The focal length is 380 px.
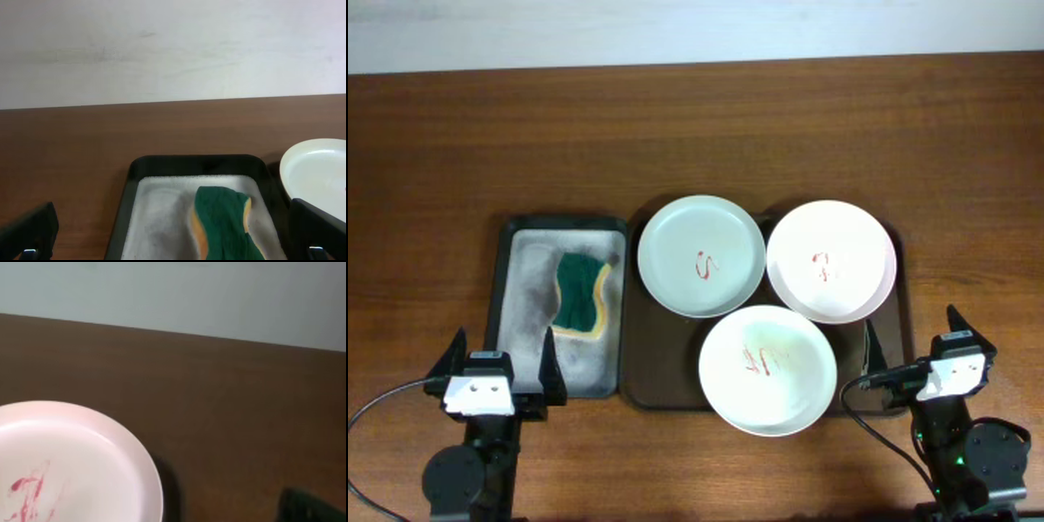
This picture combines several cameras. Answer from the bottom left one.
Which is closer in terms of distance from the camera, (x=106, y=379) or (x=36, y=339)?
(x=106, y=379)

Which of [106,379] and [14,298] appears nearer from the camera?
[106,379]

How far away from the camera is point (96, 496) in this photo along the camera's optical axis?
0.294m

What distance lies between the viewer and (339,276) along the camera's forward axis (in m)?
0.614

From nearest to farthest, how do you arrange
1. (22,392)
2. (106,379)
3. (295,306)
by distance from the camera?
(22,392) < (106,379) < (295,306)

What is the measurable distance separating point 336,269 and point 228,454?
14.70 inches

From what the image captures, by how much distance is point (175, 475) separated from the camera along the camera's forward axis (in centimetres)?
35.5

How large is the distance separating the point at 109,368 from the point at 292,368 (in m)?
0.271

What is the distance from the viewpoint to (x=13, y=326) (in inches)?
22.06

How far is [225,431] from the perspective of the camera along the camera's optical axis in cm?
42.9

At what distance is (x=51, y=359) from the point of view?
49.4cm

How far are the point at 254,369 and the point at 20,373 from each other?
32.5cm

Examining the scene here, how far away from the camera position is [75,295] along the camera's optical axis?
23.34 inches

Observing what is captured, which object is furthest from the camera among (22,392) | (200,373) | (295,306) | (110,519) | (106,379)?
(295,306)

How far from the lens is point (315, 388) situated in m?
0.549

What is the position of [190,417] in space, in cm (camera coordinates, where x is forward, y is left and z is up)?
(43.8, -1.7, -2.8)

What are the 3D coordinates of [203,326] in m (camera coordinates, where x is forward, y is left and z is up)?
(0.643, -0.047, 0.108)

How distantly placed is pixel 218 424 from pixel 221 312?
0.255 metres

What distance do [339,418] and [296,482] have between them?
0.490 feet

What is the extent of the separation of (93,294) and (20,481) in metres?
0.384

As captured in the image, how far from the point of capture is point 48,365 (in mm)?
481

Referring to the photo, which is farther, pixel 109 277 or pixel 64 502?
pixel 109 277

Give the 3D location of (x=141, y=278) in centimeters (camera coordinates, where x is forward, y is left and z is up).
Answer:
(58.8, 5.0, 17.8)
